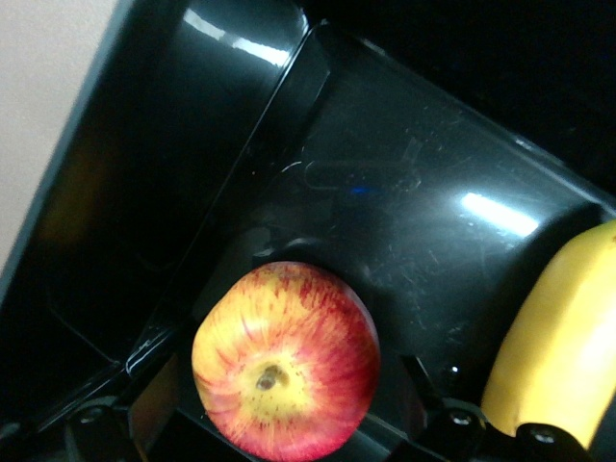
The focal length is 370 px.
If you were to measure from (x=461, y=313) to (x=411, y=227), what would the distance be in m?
0.05

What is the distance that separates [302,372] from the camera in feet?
0.42

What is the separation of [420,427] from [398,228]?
0.09m

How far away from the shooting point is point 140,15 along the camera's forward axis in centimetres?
8.7

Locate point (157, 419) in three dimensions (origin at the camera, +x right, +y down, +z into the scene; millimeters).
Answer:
(-54, 65, 131)

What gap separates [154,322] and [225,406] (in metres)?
0.10

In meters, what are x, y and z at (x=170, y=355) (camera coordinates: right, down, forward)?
(-0.055, 0.047, 0.145)

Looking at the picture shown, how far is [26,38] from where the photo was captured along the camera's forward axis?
0.20 meters

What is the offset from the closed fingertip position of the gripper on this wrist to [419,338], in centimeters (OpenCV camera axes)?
(6.4, -1.1, 2.1)

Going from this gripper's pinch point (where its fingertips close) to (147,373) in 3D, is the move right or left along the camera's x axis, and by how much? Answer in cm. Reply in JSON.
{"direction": "left", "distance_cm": 4.8}

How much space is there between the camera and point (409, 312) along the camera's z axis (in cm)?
18.4

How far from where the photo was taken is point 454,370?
0.18 metres

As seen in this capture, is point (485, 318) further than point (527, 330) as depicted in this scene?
Yes

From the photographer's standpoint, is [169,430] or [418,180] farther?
[169,430]

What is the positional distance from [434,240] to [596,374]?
79 mm

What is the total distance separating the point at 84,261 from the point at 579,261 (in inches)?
7.14

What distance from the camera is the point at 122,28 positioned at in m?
0.09

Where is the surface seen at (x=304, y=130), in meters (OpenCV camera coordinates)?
(-0.003, -0.050, 0.178)

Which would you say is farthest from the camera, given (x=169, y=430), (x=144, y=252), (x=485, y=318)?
(x=169, y=430)

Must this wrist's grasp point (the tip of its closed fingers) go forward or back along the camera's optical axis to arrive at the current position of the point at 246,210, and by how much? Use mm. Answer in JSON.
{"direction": "forward", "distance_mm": 25}

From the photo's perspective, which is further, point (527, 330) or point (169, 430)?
point (169, 430)

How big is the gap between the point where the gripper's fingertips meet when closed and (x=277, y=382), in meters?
0.04

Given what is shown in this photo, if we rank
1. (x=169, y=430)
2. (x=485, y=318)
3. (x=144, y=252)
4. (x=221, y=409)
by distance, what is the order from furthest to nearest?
(x=169, y=430), (x=485, y=318), (x=144, y=252), (x=221, y=409)

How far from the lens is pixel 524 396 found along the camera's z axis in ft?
0.48

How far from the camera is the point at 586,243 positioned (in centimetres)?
14.6

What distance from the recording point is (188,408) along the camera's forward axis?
0.21m

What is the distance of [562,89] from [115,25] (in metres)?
0.13
